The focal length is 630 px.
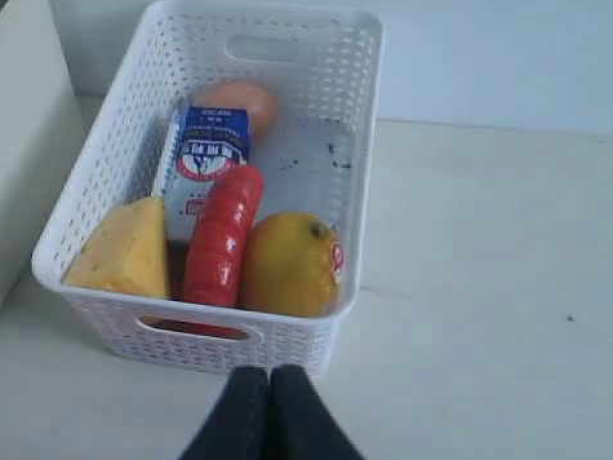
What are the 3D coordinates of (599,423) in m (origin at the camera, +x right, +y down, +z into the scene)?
(0.145, 0.096, 0.329)

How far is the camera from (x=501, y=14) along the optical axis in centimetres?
37.5

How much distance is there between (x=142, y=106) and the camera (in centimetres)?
37.2

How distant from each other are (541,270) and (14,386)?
11.88 inches

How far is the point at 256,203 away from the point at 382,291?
0.320 feet

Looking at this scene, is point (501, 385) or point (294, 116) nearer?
point (501, 385)

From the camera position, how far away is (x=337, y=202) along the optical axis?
404 millimetres

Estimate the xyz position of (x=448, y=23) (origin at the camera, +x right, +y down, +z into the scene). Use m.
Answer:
(0.083, -0.121, 0.383)

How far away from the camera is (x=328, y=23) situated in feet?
1.27

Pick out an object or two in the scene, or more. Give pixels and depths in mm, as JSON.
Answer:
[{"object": "milk carton", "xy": [204, 159], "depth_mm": 358}]

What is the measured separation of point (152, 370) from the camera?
0.34m

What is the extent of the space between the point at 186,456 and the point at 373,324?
28.0cm

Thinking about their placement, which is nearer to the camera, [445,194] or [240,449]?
[240,449]

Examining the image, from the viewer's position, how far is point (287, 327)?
0.905ft

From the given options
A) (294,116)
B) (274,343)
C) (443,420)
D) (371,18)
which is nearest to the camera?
(274,343)

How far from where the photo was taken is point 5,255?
13.61 inches

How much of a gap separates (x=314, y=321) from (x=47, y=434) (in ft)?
0.53

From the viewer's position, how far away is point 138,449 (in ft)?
1.04
